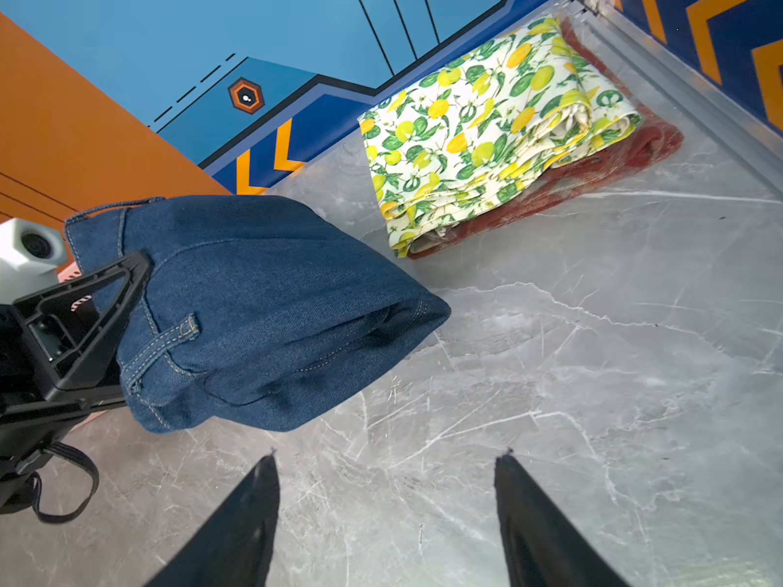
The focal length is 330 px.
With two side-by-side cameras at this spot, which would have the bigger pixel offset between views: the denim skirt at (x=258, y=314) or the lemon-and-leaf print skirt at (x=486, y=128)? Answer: the denim skirt
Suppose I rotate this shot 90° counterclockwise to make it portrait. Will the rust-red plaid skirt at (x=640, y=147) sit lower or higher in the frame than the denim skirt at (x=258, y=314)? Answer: higher
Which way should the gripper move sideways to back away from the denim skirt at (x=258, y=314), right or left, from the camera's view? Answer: right
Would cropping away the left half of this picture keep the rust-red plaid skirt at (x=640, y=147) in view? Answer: yes
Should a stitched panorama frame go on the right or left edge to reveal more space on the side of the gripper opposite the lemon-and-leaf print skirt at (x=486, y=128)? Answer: left
